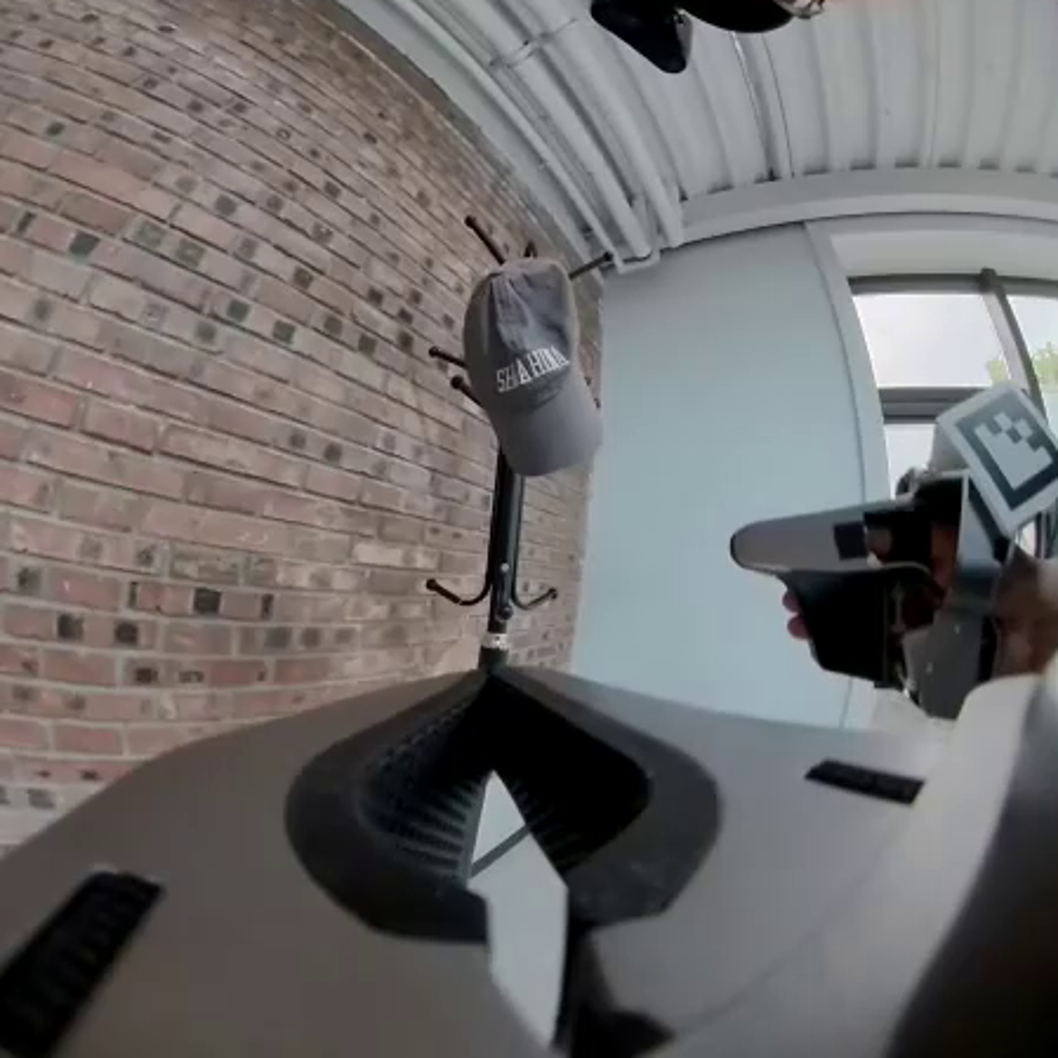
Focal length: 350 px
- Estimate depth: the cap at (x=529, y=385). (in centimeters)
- 38.3 cm
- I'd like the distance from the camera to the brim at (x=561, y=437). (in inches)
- 15.6 in
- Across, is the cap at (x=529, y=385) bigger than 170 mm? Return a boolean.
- false
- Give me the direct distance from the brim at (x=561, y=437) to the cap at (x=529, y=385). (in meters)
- 0.069 m
